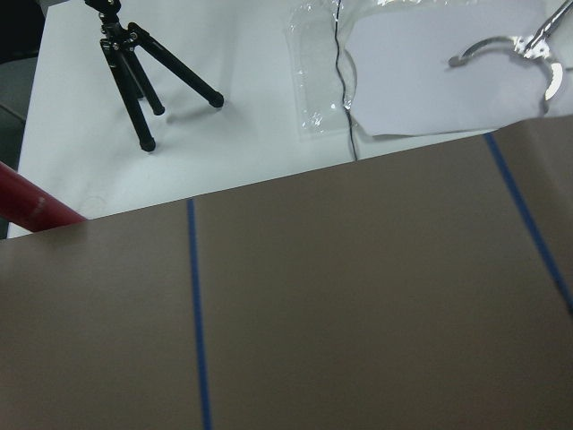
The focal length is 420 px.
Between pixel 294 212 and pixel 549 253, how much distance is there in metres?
0.293

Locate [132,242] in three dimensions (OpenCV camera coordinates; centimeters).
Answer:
(-20.8, 3.4, 56.4)

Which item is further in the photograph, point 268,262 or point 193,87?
point 193,87

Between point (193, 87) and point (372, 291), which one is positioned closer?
point (372, 291)

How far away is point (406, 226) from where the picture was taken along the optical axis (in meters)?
0.500

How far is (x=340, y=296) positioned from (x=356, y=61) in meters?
0.464

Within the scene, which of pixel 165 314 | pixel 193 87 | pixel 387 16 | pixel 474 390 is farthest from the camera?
pixel 387 16

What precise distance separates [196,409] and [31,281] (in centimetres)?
30.0

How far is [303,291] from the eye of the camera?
19.32 inches

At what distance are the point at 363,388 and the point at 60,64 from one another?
908mm

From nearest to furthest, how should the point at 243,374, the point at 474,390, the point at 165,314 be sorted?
the point at 474,390, the point at 243,374, the point at 165,314

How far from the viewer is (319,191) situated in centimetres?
54.2

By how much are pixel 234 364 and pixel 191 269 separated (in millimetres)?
132

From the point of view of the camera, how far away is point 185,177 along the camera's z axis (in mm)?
720

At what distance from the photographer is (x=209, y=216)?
558 millimetres

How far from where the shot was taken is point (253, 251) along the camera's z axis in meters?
0.525

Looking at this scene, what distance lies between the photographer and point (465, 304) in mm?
450

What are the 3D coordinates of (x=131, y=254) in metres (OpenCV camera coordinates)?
(-0.208, 0.050, 0.556)

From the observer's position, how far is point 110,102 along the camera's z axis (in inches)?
32.74

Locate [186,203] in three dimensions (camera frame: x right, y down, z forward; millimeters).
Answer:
(-138, -19, 573)

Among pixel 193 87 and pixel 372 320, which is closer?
pixel 372 320

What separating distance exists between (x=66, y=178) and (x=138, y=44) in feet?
0.952

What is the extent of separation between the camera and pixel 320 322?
47.2cm
